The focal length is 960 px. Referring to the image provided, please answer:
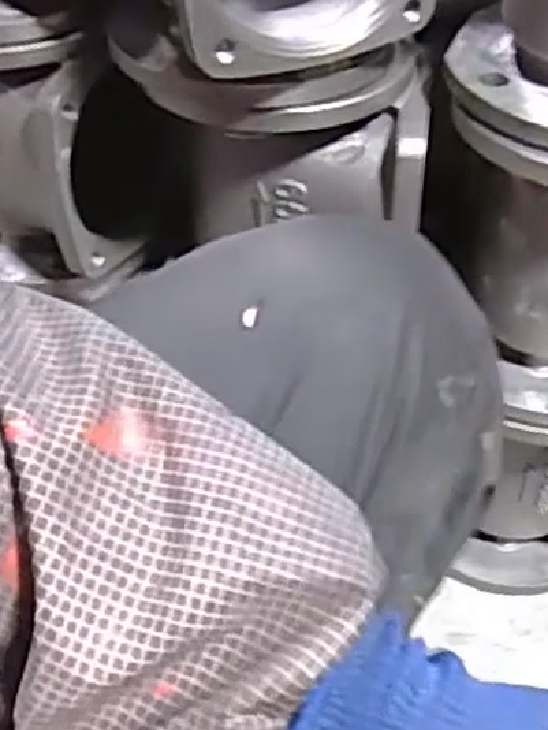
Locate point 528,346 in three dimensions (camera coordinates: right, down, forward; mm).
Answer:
(171, -12, 631)

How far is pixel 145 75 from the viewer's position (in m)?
0.55

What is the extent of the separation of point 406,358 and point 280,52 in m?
0.26

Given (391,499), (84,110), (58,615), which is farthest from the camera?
(84,110)

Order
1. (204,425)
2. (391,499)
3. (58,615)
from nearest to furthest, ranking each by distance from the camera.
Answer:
(58,615) < (204,425) < (391,499)

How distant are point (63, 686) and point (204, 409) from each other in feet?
0.26

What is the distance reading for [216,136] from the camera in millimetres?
648

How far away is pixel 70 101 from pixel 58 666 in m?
0.45

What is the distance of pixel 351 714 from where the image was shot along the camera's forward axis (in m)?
0.24

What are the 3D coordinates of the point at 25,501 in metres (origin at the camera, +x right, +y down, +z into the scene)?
(-0.061, 0.034, 0.239)

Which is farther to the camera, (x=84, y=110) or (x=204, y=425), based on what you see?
(x=84, y=110)

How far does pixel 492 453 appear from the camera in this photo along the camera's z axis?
0.32 metres

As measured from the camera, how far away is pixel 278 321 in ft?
1.00

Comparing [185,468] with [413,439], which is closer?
[185,468]

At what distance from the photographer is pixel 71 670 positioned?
0.767 feet

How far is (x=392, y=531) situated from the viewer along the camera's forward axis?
0.31m

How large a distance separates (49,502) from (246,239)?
12.7 centimetres

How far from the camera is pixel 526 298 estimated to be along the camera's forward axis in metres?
0.60

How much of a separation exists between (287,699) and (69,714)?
5.6 cm

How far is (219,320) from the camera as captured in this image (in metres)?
0.31

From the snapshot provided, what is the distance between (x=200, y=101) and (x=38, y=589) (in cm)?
38.1

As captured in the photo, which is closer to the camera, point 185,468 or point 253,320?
point 185,468

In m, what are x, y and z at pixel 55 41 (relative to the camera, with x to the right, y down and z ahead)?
(-0.134, -0.200, 0.605)
